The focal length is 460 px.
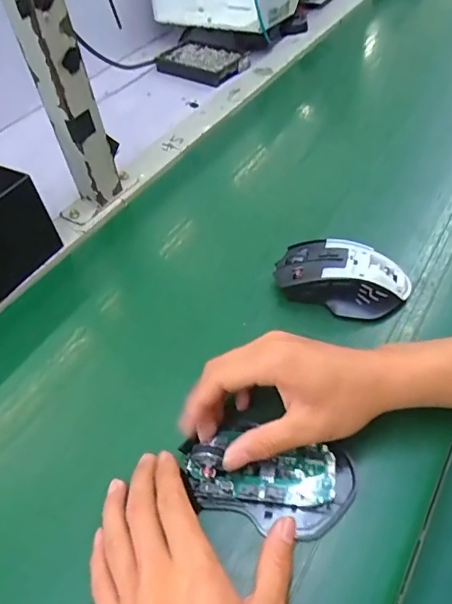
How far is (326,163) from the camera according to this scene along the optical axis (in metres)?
1.333

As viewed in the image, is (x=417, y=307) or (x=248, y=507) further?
(x=417, y=307)

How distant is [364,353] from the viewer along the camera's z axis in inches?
12.16

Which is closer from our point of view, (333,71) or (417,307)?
(417,307)

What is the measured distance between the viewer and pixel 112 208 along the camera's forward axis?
21.11 inches

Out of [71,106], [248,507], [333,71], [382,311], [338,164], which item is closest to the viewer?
[248,507]

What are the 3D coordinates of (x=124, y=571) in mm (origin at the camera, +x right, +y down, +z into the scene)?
(-57, 152, 258)

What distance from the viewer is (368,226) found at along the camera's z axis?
1589 millimetres

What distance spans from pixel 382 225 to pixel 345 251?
1292 millimetres

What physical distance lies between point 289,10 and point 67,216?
0.556m

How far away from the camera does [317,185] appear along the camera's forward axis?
1.412 metres

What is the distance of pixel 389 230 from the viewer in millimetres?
1625

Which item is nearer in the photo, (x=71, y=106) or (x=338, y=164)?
(x=71, y=106)

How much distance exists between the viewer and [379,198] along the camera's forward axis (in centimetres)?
152.6

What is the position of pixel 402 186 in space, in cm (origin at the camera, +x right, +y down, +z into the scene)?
(58.1, -37.9, 150.1)

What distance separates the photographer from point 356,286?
0.385 meters

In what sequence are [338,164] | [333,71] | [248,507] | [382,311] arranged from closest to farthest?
[248,507] → [382,311] → [333,71] → [338,164]

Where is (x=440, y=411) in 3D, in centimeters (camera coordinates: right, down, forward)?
(14.9, 7.6, 31.7)

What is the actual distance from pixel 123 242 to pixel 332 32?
621 mm

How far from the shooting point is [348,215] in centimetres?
151.0

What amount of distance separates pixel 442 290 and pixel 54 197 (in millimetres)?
463

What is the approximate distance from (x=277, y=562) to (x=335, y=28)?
3.070 feet

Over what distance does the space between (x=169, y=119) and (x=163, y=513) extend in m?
0.562
